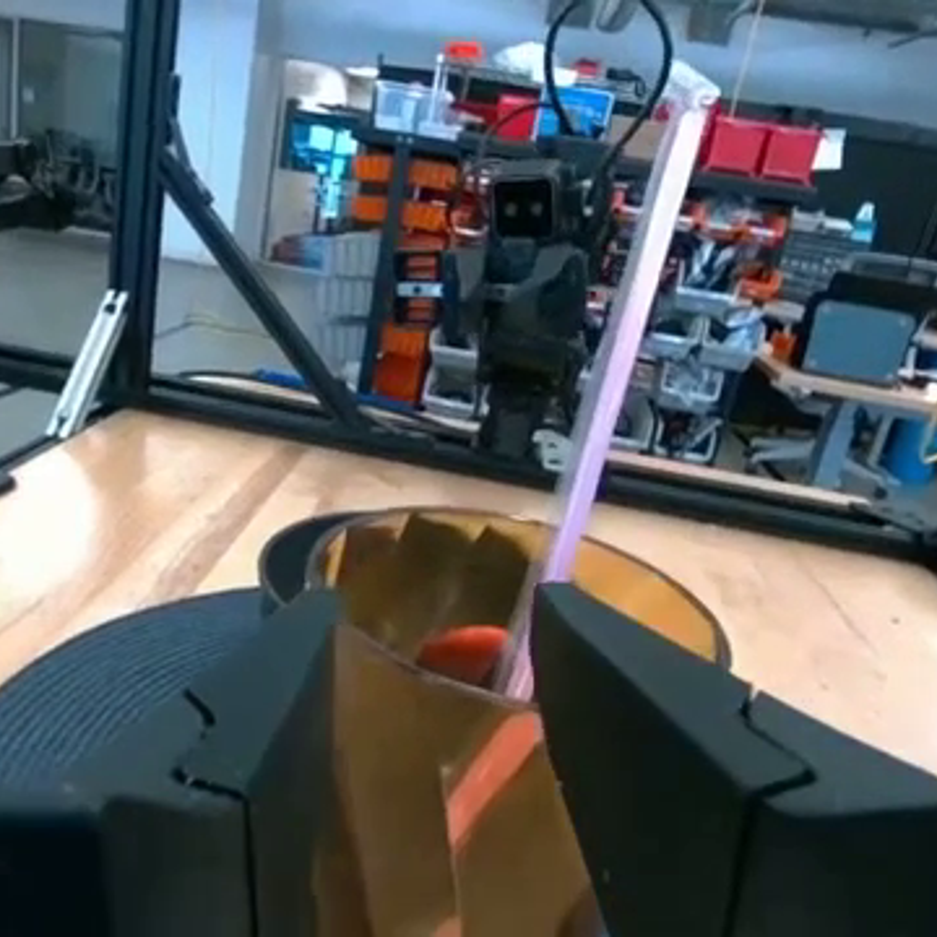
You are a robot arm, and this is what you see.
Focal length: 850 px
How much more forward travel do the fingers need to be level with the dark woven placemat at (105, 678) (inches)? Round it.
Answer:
Around 9 inches to go.
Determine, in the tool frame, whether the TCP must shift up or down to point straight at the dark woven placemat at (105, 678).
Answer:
Move the gripper down.
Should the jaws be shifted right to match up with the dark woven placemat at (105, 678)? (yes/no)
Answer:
no
